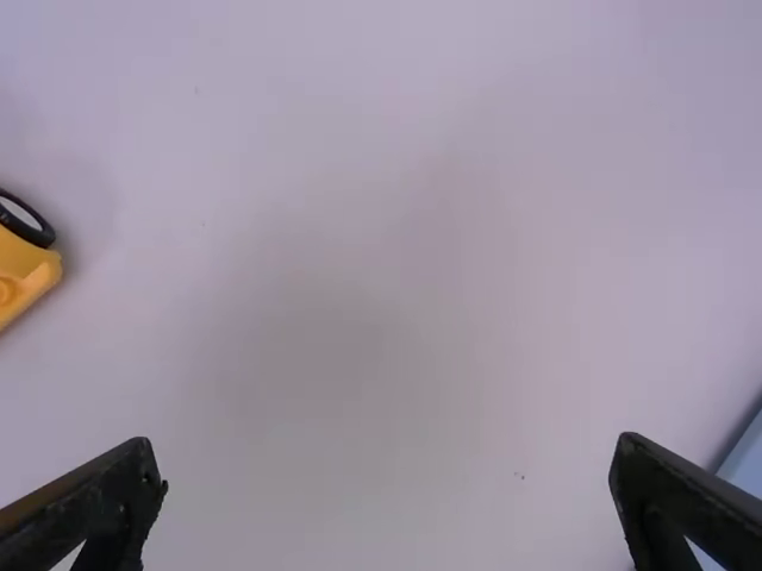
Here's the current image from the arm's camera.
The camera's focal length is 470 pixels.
Operator: What's the left/right, up/down, in/out move that gets the jaws onto the yellow block?
Robot: The move is 4.6in to the left, 0.5in up and 2.8in forward.
